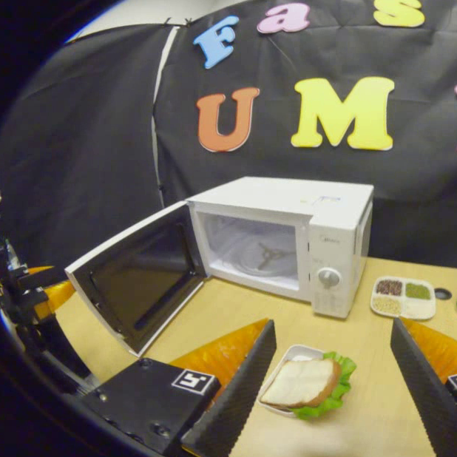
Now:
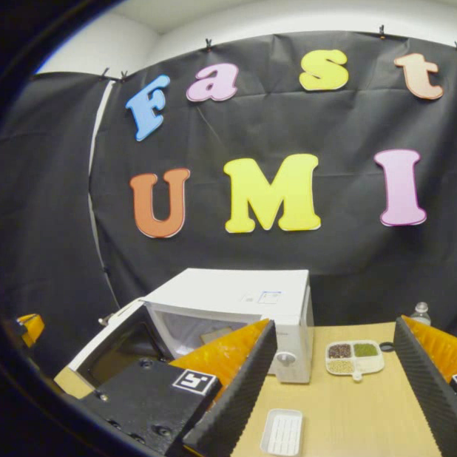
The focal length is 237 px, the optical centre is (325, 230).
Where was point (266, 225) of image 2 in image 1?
[334, 141]
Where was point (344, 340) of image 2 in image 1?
[397, 276]
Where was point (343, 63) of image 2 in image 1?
[418, 8]
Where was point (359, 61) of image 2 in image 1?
[434, 9]
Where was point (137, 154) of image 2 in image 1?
[206, 79]
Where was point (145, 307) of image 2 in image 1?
[187, 207]
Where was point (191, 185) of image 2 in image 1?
[260, 102]
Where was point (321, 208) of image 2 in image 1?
[394, 129]
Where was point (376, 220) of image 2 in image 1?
[452, 149]
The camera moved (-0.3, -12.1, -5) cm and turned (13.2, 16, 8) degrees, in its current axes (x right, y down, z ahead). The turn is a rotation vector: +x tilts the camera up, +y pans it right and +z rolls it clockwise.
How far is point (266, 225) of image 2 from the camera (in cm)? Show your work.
Same point in image 1: (334, 141)
Lens distortion: too large to triangulate
Depth by eye ≈ 85.3 cm
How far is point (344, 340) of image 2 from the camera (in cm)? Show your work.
Same point in image 1: (397, 276)
Lens distortion: too large to triangulate
Depth by eye ≈ 68.0 cm
